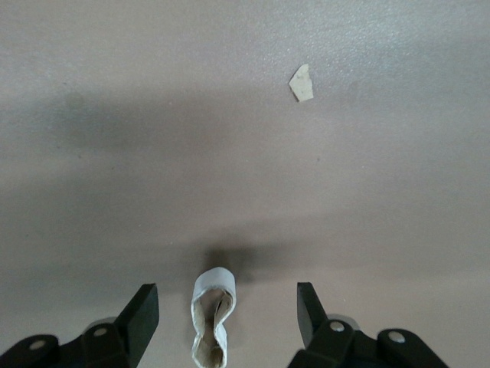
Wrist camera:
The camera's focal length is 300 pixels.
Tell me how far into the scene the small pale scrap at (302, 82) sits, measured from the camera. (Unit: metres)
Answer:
0.156
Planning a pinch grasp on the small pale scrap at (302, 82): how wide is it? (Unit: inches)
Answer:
0.5
